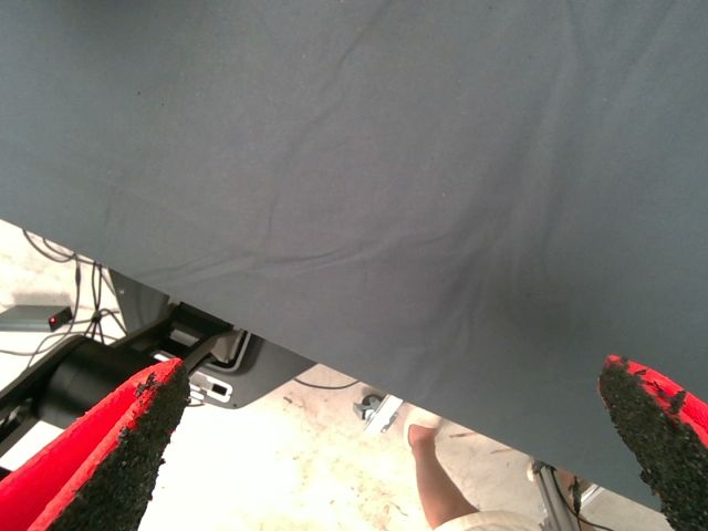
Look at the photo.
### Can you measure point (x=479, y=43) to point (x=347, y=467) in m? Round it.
My estimate is 1.55 m.

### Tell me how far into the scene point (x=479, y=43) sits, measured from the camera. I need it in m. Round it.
0.27 m, roughly.

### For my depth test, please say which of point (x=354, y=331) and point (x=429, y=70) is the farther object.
I think point (x=354, y=331).

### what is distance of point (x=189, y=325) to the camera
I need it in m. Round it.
The camera is 0.91 m from point (x=189, y=325).

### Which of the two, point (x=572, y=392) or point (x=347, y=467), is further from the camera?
I think point (x=347, y=467).

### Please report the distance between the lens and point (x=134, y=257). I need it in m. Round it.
Around 0.34 m.

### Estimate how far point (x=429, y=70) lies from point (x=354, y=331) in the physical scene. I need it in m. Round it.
Around 0.20 m, point to point.

